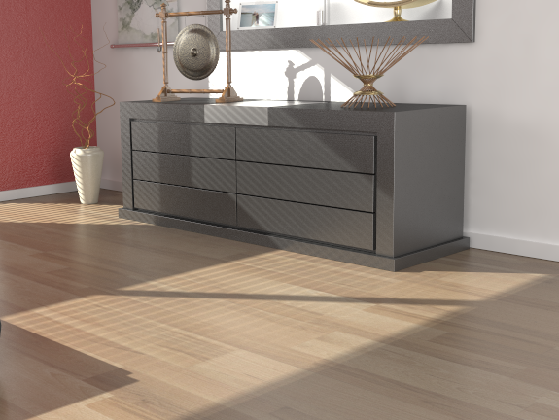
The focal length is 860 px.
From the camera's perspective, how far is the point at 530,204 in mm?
3554

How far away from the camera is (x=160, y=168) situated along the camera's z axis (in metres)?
4.23

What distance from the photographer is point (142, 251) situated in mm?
3700

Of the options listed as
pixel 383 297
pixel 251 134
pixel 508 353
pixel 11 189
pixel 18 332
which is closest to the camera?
pixel 508 353

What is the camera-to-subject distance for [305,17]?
4.52 m

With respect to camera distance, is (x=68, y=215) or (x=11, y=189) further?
(x=11, y=189)

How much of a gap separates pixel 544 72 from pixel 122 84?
8.88 feet

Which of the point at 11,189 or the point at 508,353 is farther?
the point at 11,189

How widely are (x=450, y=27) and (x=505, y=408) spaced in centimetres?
202

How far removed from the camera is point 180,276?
3.27m

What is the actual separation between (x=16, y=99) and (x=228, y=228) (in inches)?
75.0

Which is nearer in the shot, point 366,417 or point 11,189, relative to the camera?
point 366,417

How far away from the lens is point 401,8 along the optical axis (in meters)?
3.99

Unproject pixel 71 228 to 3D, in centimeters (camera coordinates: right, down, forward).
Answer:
(-103, 9, 420)

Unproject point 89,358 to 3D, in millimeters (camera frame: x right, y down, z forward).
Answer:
(-529, 414, 2378)

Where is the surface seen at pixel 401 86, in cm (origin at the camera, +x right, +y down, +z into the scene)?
(54, -55, 388)

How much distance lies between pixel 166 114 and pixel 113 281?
1195 mm

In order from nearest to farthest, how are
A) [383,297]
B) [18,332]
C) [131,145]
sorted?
[18,332], [383,297], [131,145]

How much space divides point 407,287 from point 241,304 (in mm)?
622

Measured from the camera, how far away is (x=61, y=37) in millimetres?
5229

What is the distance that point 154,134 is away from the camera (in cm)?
423

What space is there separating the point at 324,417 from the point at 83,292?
4.38 feet

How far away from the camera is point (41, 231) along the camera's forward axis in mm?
4128
